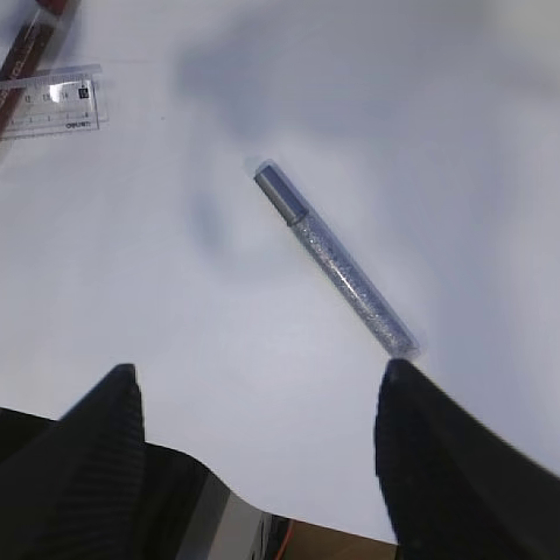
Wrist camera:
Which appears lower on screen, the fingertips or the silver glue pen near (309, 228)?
The fingertips.
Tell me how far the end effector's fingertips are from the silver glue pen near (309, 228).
18.4 centimetres.
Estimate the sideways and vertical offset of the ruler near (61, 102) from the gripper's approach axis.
Left: 10.0 centimetres; up: 2.2 centimetres.
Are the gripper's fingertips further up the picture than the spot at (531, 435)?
Yes.
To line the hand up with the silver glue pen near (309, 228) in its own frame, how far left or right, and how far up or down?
Right: 3.1 centimetres; down: 3.6 centimetres.
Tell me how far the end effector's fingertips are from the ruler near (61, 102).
24.2 centimetres.
